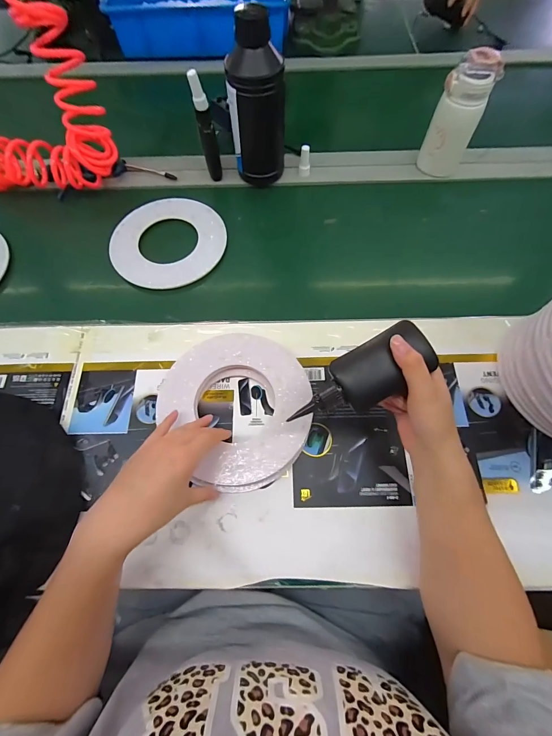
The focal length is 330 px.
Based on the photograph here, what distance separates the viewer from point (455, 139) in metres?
0.559

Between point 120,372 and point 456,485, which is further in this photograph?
point 120,372

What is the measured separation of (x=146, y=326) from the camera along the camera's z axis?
0.487m

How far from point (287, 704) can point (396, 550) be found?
7.05 inches

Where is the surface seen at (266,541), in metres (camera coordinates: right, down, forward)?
(-0.012, 0.202, 0.381)

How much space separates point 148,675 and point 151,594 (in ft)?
0.585

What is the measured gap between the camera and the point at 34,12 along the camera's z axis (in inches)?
16.69

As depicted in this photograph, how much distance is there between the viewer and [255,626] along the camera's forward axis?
40.1 centimetres

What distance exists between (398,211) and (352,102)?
868mm

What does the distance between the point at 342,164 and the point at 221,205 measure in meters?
0.246

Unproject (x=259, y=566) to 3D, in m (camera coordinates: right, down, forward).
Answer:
(-0.019, 0.225, 0.370)

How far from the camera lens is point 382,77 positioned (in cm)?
113.6

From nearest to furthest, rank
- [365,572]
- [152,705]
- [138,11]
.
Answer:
[152,705], [365,572], [138,11]

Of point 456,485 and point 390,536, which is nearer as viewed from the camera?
point 456,485

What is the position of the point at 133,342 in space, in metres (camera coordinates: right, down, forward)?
(-0.210, -0.037, 0.480)

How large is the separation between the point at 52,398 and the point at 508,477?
0.604 meters

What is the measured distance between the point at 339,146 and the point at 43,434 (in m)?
1.483

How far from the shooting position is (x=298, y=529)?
385mm

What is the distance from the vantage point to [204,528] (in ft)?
1.267

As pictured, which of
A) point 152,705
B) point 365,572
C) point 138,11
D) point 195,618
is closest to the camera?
point 152,705

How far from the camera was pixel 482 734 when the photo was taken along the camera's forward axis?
9.72 inches

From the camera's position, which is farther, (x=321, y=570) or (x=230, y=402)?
(x=230, y=402)

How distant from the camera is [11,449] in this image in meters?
0.379
